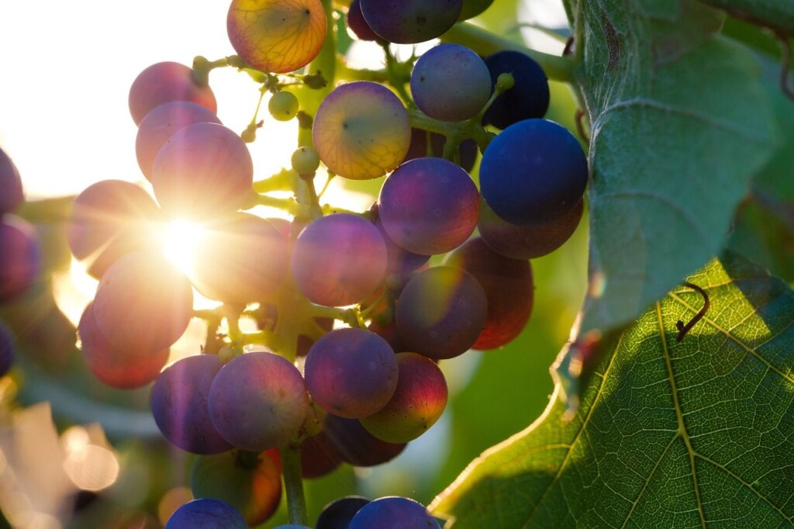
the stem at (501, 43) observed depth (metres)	0.197
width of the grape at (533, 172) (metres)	0.013
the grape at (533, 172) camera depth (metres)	0.158
